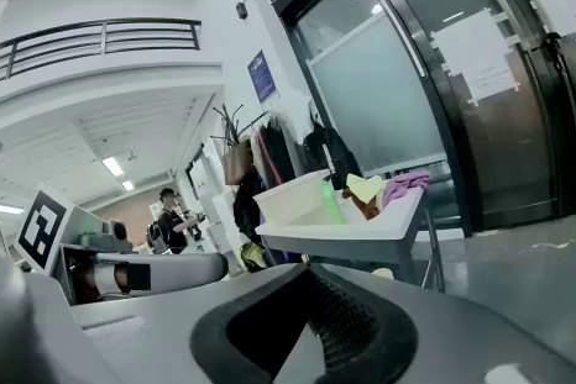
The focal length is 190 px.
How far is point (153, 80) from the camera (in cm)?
158.7
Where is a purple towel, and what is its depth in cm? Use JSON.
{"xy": [397, 188], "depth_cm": 60.9}
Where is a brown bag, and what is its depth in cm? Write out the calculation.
Pixel: (237, 162)
Edge pixels: (238, 143), (238, 183)
Apparent span = 183 - 143 = 40 px
True span ≈ 30.7 cm
Depth = focal length × true span / apparent span = 190 × 30.7 / 40 = 145.8 cm
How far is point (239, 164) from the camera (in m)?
1.378
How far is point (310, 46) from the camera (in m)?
1.703
